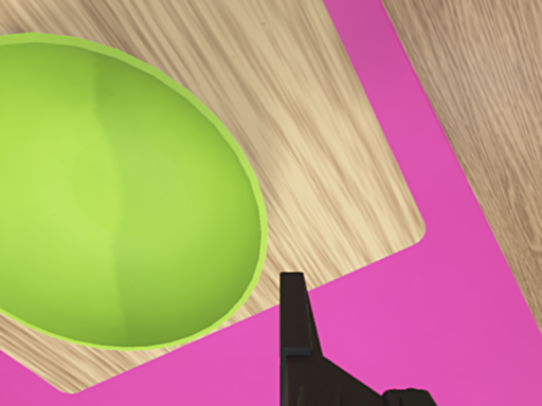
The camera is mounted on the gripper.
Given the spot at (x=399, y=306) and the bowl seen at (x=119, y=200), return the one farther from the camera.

The spot at (x=399, y=306) is the farther one.

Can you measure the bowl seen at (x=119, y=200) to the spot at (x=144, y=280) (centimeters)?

About 5.5 cm.

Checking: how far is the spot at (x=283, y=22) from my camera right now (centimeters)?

The camera is 15.4 cm from the spot at (x=283, y=22).

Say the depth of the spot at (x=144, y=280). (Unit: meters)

I'd say 0.209 m.

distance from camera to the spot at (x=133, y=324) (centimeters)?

The camera is 19.8 cm from the spot at (x=133, y=324).

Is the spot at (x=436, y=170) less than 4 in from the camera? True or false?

false

